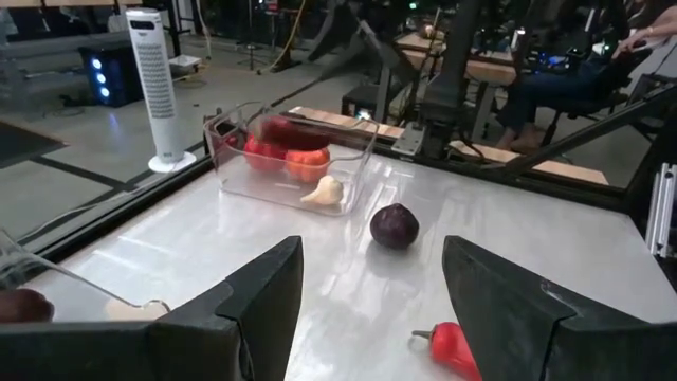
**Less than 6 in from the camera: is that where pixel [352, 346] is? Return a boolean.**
False

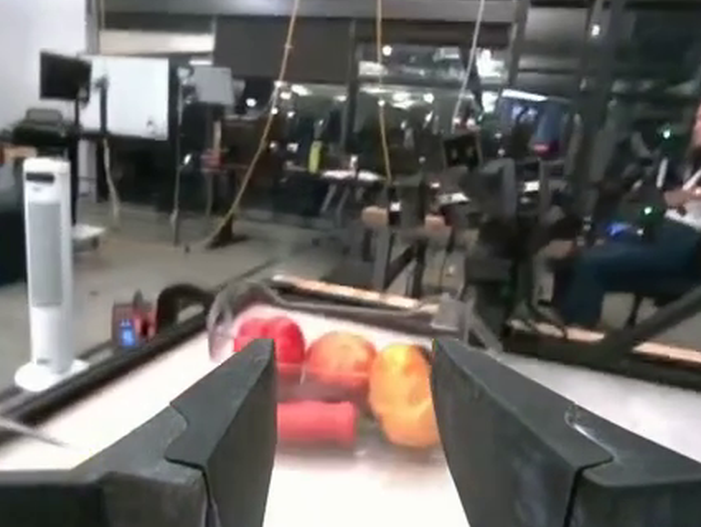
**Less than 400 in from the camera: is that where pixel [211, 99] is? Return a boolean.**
True

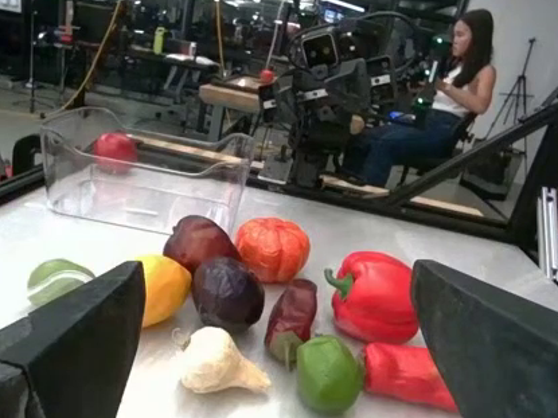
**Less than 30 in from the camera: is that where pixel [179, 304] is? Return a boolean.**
True

